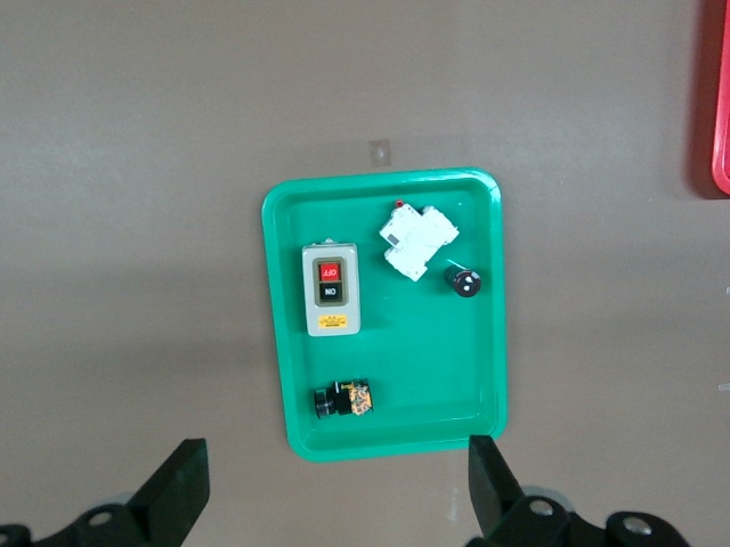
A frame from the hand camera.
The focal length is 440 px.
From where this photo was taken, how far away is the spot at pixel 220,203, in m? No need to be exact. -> 0.50 m, roughly.
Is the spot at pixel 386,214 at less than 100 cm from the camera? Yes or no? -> yes
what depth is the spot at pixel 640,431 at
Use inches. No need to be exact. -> It's about 22 in away.
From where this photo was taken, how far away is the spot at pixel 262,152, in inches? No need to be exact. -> That's 19 in.
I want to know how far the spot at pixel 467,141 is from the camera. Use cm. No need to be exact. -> The depth is 50 cm.
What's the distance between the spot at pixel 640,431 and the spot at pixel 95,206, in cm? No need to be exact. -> 72 cm
